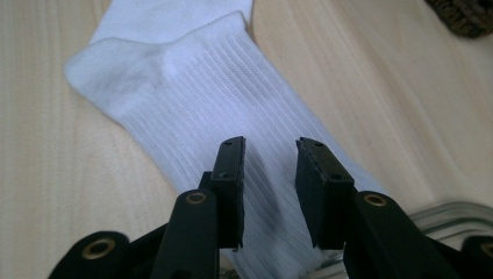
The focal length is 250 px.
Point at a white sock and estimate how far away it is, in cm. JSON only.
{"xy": [194, 91], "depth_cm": 12.7}
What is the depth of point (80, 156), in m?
0.114
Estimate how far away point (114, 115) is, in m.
0.121
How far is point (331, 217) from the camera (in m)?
0.069
